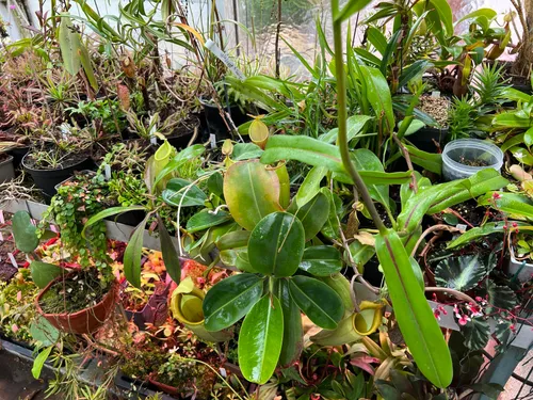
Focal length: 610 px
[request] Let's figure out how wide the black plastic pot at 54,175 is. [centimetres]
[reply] 13.6 cm.
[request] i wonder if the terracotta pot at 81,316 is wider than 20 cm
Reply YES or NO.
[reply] NO.
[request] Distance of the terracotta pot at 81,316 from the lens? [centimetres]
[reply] 134.2 cm.
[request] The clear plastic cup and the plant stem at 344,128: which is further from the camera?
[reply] The clear plastic cup.
